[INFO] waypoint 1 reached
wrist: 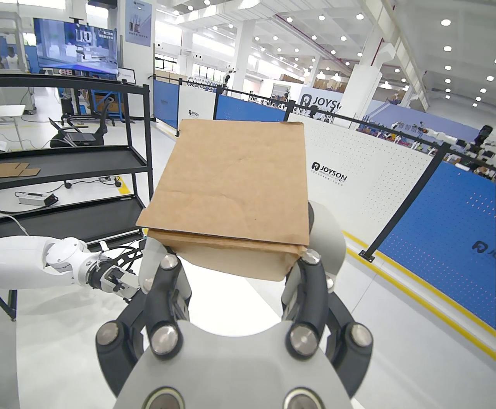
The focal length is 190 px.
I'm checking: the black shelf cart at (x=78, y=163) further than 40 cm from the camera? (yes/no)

Yes.

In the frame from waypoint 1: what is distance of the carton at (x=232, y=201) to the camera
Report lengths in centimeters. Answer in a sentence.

It's 9 cm away.

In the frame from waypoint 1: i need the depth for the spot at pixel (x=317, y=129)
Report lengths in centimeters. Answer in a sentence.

It's about 165 cm away.

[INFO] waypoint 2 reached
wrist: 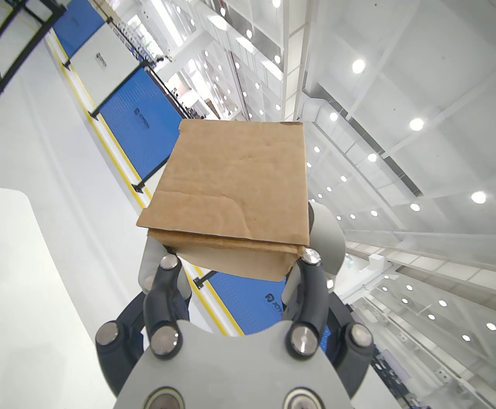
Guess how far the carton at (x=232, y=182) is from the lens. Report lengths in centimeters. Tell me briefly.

10 cm.

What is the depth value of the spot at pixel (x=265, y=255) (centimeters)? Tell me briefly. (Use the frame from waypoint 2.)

Close to 9 cm.

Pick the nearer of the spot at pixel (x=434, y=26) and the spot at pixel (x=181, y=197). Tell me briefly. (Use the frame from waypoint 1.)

Should be the spot at pixel (x=181, y=197).

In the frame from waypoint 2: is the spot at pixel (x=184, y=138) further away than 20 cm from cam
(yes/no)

No.

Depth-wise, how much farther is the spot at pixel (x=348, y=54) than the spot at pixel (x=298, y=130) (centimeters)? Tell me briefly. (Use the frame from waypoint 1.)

About 490 cm.

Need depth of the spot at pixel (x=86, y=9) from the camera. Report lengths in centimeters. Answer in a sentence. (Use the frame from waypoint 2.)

Its depth is about 182 cm.

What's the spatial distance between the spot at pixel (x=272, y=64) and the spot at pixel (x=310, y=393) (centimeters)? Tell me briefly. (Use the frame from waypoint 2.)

Roughly 468 cm.

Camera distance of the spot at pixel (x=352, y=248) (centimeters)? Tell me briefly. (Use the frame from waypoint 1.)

173 cm from the camera.

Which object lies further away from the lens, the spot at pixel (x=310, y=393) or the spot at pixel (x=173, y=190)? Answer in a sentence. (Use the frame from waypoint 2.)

The spot at pixel (x=173, y=190) is deeper.

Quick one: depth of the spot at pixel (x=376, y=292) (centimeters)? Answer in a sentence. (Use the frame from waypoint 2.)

The depth is 559 cm.

